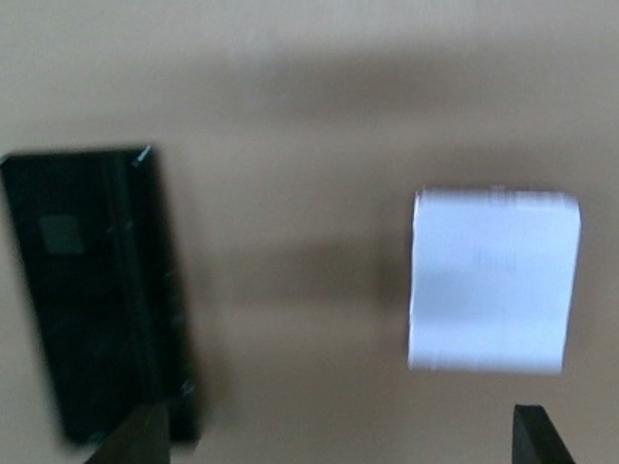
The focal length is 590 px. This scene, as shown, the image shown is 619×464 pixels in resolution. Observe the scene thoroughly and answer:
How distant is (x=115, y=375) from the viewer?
0.306 metres

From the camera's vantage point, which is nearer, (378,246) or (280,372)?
(378,246)

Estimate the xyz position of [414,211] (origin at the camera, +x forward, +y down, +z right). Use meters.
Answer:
(0.268, -0.010, 0.049)

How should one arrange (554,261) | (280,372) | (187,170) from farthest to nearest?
(280,372) > (187,170) > (554,261)

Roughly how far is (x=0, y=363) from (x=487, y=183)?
264mm

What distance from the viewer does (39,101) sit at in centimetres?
27.1

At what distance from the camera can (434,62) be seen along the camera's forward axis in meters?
0.244

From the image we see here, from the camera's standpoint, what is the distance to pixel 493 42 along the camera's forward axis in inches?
9.38

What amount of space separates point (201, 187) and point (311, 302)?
3.02 inches

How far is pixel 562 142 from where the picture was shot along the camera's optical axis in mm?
250

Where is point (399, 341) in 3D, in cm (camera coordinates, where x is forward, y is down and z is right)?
(29.6, 5.5, 4.6)

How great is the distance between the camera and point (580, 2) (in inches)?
8.98

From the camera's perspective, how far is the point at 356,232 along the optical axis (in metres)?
0.277

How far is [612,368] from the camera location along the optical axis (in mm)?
289

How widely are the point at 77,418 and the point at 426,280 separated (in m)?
0.194

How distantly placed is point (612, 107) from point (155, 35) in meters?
0.202

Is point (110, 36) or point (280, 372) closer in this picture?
point (110, 36)

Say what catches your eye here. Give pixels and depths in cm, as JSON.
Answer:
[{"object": "long black phone", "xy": [100, 290], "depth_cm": 29.3}]
